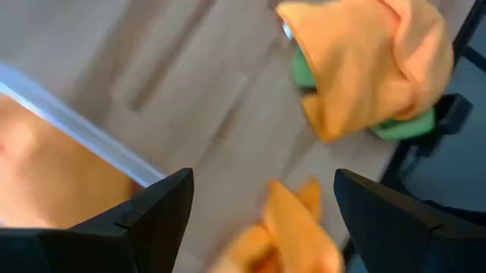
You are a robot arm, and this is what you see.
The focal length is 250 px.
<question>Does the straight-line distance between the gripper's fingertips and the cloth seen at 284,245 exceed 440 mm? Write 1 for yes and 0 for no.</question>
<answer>0</answer>
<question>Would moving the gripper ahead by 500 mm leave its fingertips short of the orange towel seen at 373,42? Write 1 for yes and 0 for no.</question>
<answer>0</answer>
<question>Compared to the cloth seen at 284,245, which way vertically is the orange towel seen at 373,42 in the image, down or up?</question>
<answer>up</answer>
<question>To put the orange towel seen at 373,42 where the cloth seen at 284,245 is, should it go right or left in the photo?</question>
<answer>left</answer>
